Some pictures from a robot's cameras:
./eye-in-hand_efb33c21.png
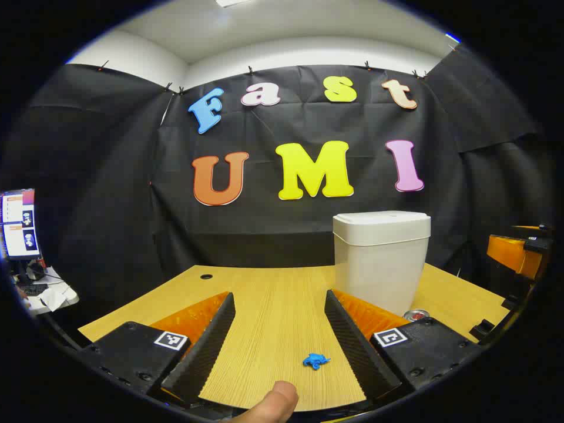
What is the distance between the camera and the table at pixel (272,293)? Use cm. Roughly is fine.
Its depth is about 53 cm.
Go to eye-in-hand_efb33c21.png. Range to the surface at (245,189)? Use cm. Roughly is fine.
The surface at (245,189) sits about 83 cm away.
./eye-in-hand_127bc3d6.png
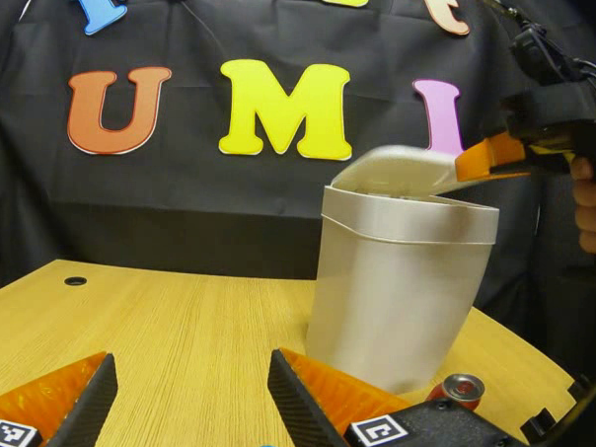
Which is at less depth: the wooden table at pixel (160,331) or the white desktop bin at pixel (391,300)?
The white desktop bin is in front.
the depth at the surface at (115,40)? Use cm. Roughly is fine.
64 cm, roughly.
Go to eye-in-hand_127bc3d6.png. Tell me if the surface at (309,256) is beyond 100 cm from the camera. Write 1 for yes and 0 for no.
0
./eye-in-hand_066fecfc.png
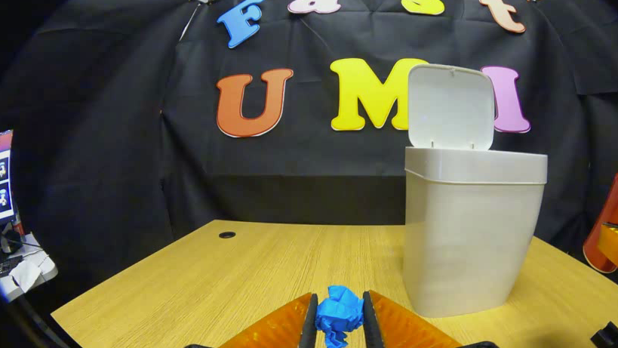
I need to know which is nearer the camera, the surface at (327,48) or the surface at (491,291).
The surface at (491,291), it seems.
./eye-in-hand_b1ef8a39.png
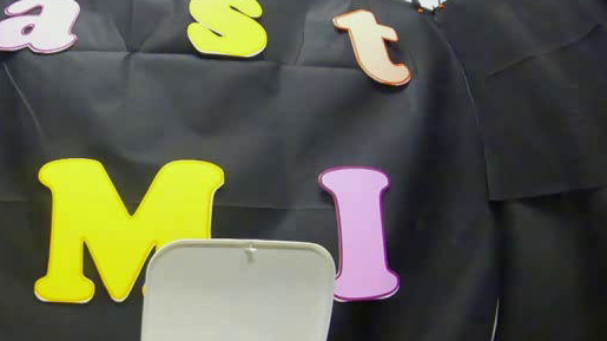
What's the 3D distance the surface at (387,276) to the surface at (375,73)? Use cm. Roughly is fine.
Around 56 cm, point to point.
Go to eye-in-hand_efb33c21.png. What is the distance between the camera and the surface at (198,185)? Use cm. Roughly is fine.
It's 83 cm away.
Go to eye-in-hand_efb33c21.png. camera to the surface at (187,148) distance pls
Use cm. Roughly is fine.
Close to 84 cm.
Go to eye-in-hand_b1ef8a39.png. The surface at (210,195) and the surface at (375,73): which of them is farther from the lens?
The surface at (375,73) is farther.
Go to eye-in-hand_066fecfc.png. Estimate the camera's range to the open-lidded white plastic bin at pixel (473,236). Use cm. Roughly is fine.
24 cm, roughly.
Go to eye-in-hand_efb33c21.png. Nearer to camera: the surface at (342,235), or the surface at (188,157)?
The surface at (342,235) sits closer.
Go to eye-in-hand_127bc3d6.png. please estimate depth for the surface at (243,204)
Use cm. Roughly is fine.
That's 75 cm.
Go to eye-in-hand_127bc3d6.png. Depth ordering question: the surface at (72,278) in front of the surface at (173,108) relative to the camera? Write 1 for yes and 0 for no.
1
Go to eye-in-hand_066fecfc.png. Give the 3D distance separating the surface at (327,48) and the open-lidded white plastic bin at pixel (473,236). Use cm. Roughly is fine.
About 82 cm, straight-line.
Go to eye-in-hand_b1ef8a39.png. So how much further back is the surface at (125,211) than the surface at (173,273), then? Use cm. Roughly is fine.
By about 32 cm.
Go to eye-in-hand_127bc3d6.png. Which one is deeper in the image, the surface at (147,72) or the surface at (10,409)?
The surface at (147,72) is more distant.
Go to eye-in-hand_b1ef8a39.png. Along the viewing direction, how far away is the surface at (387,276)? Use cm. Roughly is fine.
Approximately 74 cm.
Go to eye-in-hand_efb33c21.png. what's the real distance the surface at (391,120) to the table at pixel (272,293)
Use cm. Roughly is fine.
About 110 cm apart.
